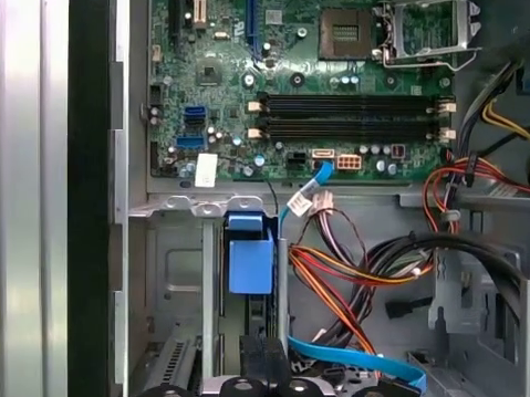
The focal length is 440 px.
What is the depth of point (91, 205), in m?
0.201
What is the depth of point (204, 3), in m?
0.341
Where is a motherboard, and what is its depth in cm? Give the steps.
Pixel: (301, 30)
Endpoints: (151, 50), (450, 50)
Span in the image = 450 - 151 = 299 px
Actual span: about 23.3 cm
Depth = focal length * actual span / span in the image = 440 * 23.3 / 299 = 34.3 cm
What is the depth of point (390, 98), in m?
0.346
